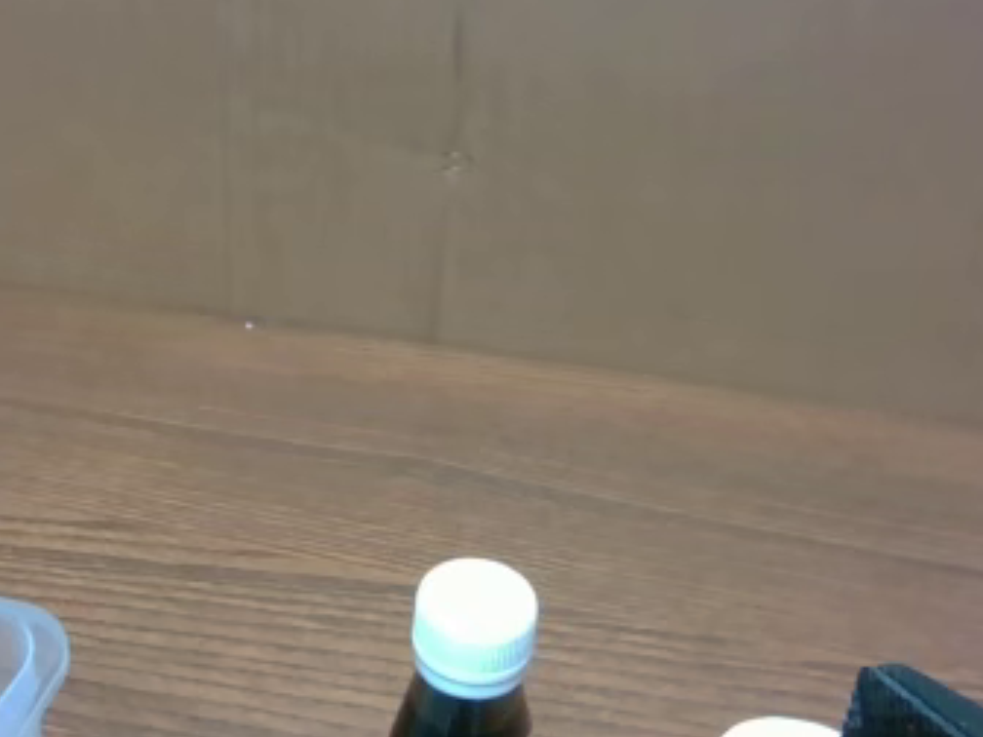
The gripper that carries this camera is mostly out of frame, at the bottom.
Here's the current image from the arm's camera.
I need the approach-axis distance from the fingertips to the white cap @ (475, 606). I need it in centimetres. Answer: about 7.0 centimetres
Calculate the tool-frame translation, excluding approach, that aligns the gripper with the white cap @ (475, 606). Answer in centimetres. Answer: 1.8 centimetres to the right / 4.2 centimetres down
